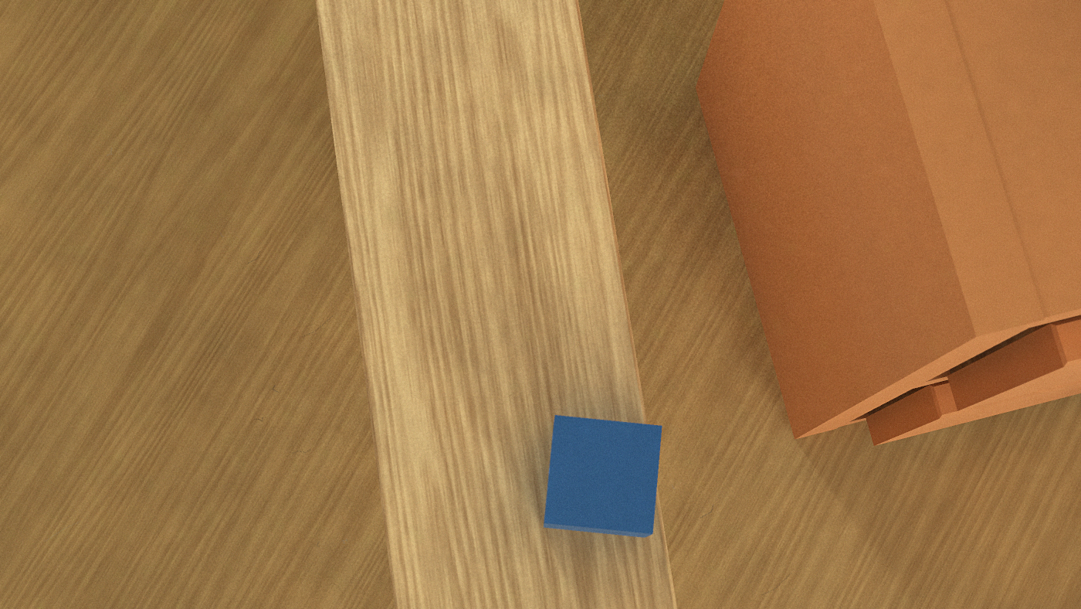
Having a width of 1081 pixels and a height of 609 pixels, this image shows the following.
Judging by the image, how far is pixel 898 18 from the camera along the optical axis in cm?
40.2

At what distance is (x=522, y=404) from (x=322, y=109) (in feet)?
0.867

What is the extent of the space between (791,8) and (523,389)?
0.485ft

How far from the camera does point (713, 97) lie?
64.4cm

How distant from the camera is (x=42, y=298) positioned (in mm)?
660

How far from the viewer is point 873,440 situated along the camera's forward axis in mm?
629

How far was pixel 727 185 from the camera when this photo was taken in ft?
2.168

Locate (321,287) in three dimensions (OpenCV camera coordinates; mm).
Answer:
(-94, -7, 662)

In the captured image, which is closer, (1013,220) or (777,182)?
(1013,220)

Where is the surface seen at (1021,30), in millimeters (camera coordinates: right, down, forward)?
(125, -71, 402)

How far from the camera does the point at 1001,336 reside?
40.4 centimetres

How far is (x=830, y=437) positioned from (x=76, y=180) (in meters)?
0.342

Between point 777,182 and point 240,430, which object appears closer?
point 777,182

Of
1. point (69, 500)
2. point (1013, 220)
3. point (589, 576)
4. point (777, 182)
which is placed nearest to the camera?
point (1013, 220)

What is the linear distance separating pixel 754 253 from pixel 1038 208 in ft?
0.814

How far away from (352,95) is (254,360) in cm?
21.3

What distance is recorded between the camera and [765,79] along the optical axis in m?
0.544

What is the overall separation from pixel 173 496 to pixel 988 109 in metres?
0.388

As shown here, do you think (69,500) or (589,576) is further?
(69,500)

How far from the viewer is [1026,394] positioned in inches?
20.93

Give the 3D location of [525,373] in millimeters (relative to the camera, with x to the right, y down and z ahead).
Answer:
(-4, 20, 457)

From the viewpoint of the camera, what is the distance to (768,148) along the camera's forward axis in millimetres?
566

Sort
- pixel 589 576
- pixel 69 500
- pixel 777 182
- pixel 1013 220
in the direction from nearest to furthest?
pixel 1013 220 < pixel 589 576 < pixel 777 182 < pixel 69 500
